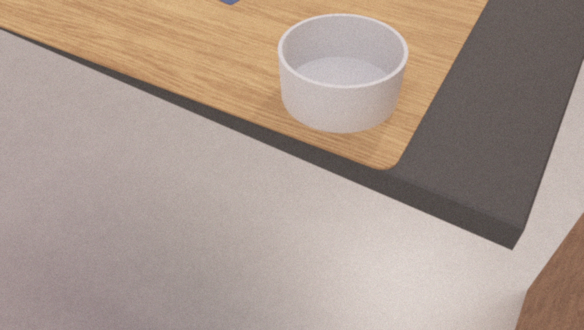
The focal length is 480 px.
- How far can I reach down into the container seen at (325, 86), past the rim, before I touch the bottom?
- around 4 cm
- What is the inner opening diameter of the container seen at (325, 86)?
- around 9 cm
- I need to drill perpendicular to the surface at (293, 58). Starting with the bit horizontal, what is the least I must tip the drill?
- around 2 deg
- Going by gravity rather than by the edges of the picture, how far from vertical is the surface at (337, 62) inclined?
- around 90 deg
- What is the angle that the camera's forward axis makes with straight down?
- around 42 deg
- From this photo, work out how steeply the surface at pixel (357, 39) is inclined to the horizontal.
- around 88 deg
